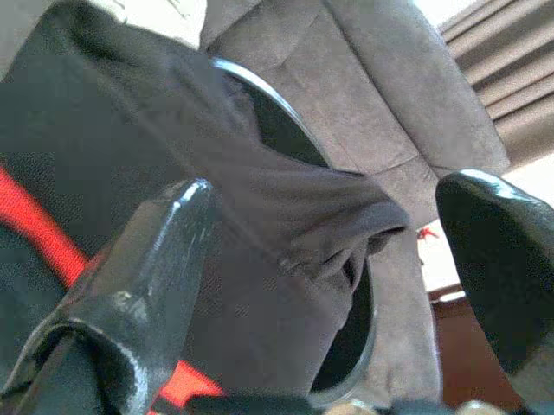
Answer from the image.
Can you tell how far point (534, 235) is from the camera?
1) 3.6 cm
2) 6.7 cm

2

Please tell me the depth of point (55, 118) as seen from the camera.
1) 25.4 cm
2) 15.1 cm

2

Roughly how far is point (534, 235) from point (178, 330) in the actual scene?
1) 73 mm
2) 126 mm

1

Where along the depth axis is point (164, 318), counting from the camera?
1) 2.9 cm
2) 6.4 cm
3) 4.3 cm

2

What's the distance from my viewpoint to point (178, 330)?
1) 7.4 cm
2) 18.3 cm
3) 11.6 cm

1

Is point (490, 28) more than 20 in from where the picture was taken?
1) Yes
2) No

1

